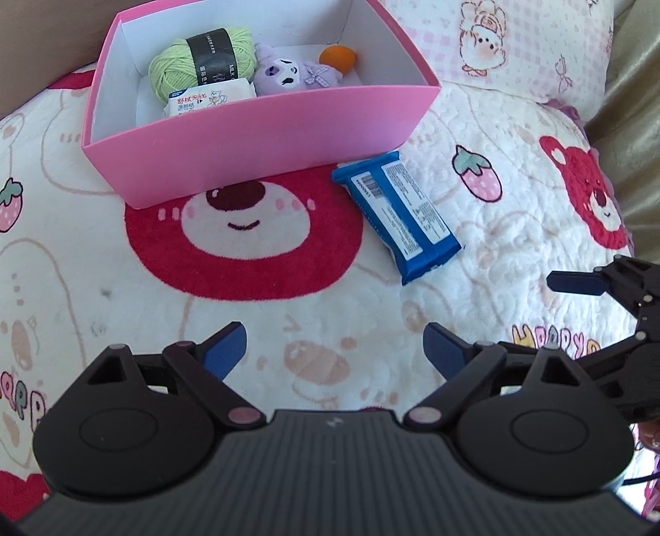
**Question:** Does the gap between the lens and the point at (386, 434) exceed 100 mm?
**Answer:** nope

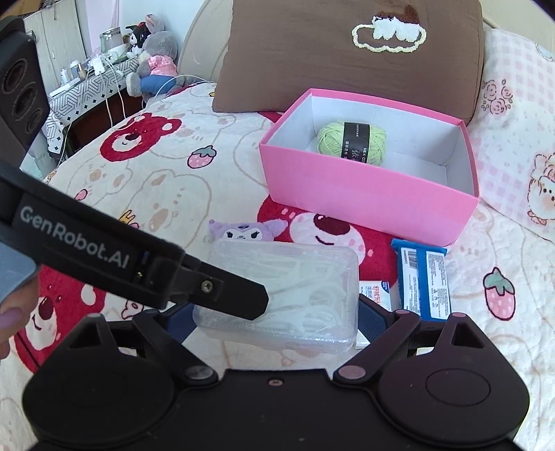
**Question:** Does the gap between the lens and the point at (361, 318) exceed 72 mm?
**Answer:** yep

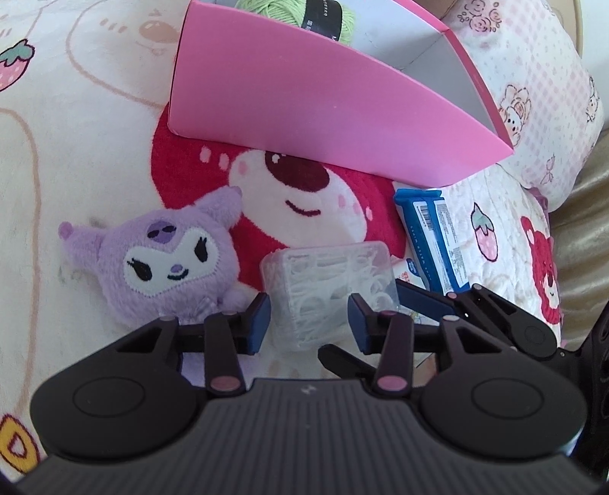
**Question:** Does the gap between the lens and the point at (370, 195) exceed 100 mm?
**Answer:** yep

